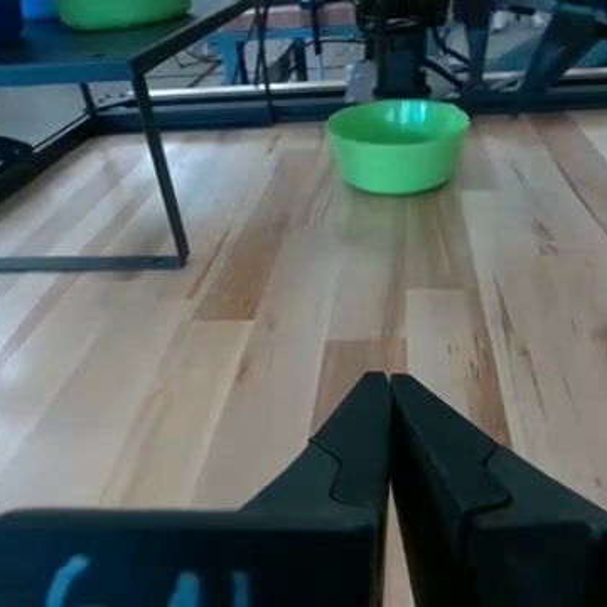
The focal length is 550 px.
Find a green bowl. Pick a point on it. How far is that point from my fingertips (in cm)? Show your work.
Where the fingertips would meet: pixel (397, 406), depth ≈ 11.0 cm
Green bowl: pixel (373, 127), depth ≈ 49.7 cm
Ahead = object depth - fingertip depth = 49.7 - 11.0 = 38.7 cm
Right of the fingertips ≈ 1.5 cm
Down from the fingertips ≈ -18.6 cm
Distance = √(ahead² + right² + down²) = √(38.7² + 1.5² + (-18.6)²) = 43.0 cm
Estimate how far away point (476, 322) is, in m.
0.304
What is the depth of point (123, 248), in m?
0.403
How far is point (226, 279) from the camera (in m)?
0.360
